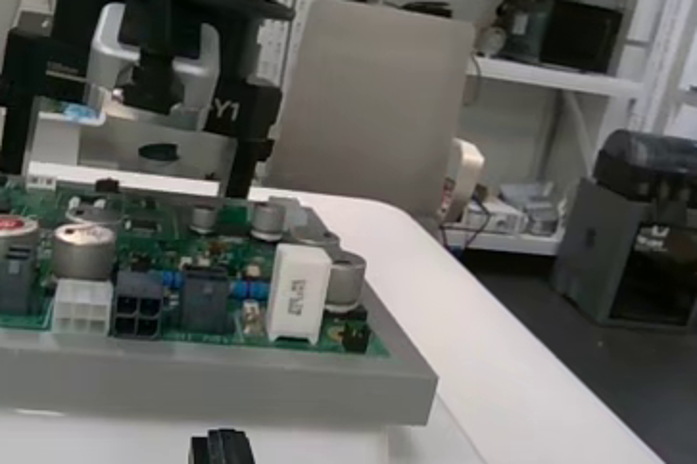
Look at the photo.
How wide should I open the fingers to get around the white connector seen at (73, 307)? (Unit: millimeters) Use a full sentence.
The white connector seen at (73, 307) has a width of 14 mm.
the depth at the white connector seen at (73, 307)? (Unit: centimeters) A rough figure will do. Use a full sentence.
In camera coordinates, the white connector seen at (73, 307) has a depth of 19 cm.
